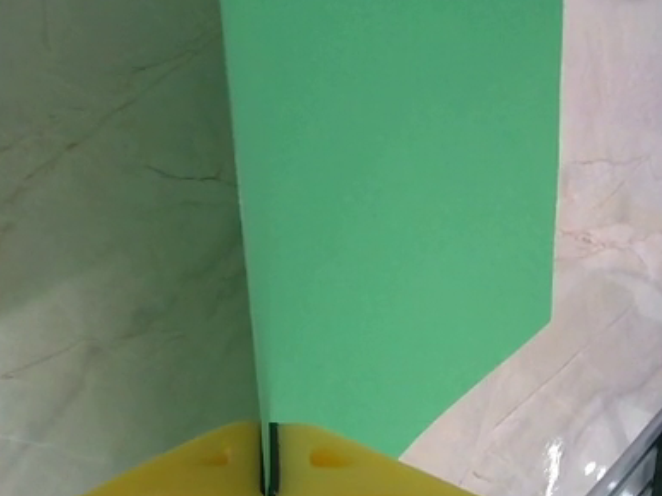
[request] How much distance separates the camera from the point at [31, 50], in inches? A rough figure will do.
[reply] The point at [31, 50] sits about 4 inches away.
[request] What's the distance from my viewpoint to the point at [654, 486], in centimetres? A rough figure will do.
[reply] Roughly 41 centimetres.
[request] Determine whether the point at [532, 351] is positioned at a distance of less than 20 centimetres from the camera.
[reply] No.
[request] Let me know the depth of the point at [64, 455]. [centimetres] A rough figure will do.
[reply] Its depth is about 12 centimetres.
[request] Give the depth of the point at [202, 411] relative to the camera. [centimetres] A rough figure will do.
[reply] 14 centimetres, roughly.
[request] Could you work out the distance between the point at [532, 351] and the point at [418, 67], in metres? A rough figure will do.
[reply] Looks like 0.13 metres.
